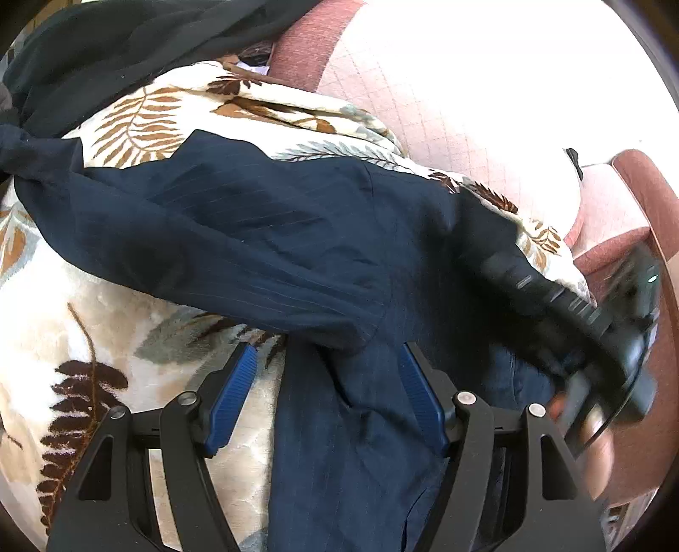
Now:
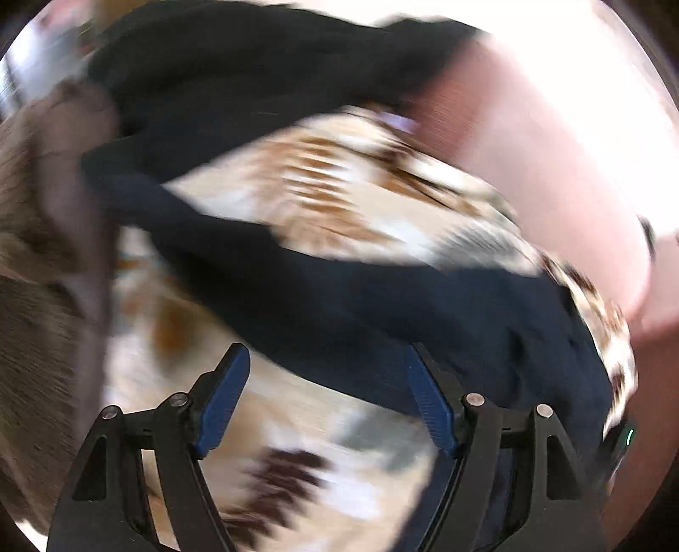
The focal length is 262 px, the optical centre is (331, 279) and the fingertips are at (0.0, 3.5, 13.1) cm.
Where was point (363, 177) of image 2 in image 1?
[196, 109]
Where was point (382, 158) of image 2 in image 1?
[220, 92]
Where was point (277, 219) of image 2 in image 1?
[109, 152]
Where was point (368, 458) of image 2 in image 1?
[173, 374]
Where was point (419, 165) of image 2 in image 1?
[258, 91]
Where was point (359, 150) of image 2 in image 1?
[197, 89]
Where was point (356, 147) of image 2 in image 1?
[195, 88]
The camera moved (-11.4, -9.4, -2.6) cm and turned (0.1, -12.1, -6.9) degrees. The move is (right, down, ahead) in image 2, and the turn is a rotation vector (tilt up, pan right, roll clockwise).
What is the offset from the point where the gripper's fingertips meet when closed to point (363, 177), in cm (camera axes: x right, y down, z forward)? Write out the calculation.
In image 1: (196, 109)
Lens distortion: too large to triangulate
Estimated depth ≈ 27.4 cm
Right of the camera ≈ 3.5 cm
Down from the camera ≈ -11.3 cm
Offset = (right, down, depth) - fingertips = (3.5, -11.3, 27.4) - (0.0, 3.5, 13.1) = (3.5, -14.8, 14.3) cm
Would the fingertips close on that exact spot? no
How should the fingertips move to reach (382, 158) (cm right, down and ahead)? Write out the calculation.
In image 1: (220, 92)
Lens distortion: too large to triangulate
Estimated depth ≈ 28.0 cm
Right of the camera ≈ 6.0 cm
Down from the camera ≈ -14.3 cm
Offset = (right, down, depth) - fingertips = (6.0, -14.3, 28.0) - (0.0, 3.5, 13.1) = (6.0, -17.8, 14.9) cm
Would the fingertips close on that exact spot? no
